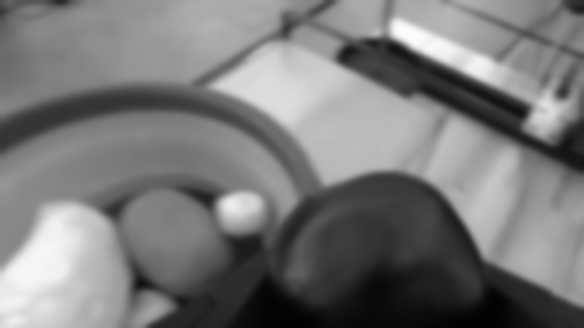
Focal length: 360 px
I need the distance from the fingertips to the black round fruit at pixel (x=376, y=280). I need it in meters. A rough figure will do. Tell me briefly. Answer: 0.04 m, roughly.
